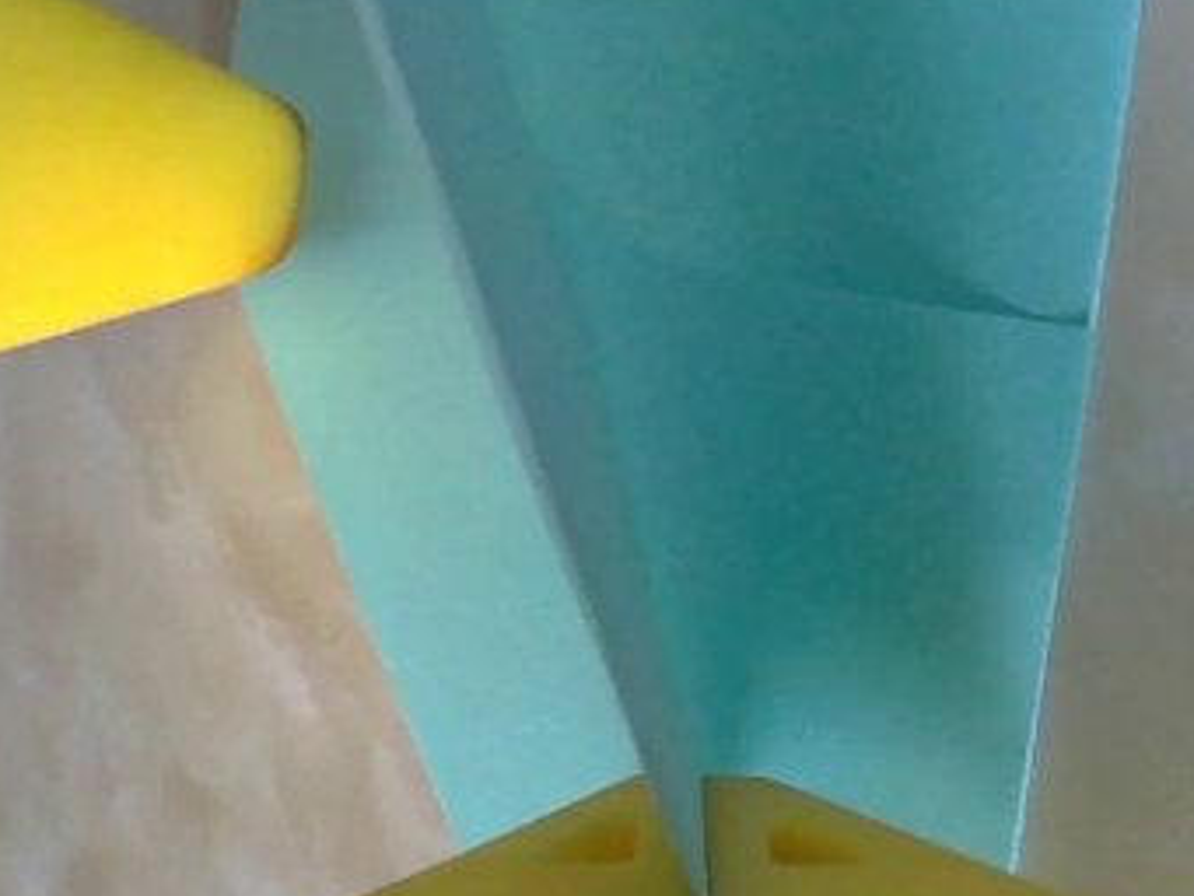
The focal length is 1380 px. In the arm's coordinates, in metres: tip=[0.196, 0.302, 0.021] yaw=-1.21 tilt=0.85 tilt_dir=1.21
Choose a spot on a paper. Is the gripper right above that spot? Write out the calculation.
Paper: pixel (831, 1)
Spot straight below the gripper: (807, 810)
Offset right in the image ≈ 0.004 m
Offset up in the image ≈ 0.061 m
Image right, in the arm's axes = (cos(yaw), sin(yaw)) = (cos(-1.21), sin(-1.21)) = (0.353, -0.936)
Image up, in the arm's axes = (-sin(yaw), cos(yaw)) = (0.936, 0.353)
Move = offset right * image right + offset up * image up = 0.004 * (0.353, -0.936) + 0.061 * (0.936, 0.353) = (0.059, 0.018) m
Target = tip + move = (0.196, 0.302) + (0.059, 0.018) = (0.255, 0.320) m
Distance to move = sqrt(0.059^2 + 0.018^2) = 0.062 m
Lined up (within 0.02 m)? 0.062 >= 0.02, so no
